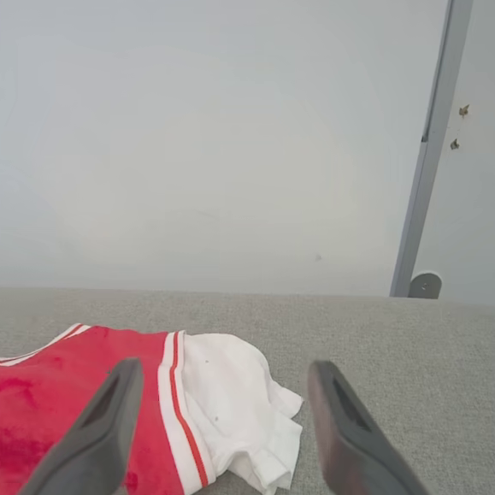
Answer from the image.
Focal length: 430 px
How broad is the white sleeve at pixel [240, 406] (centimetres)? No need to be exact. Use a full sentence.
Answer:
The white sleeve at pixel [240, 406] is roughly 7 cm across.
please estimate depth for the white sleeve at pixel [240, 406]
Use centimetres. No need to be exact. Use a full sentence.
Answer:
Along the camera's viewing axis, the white sleeve at pixel [240, 406] is 27 cm out.
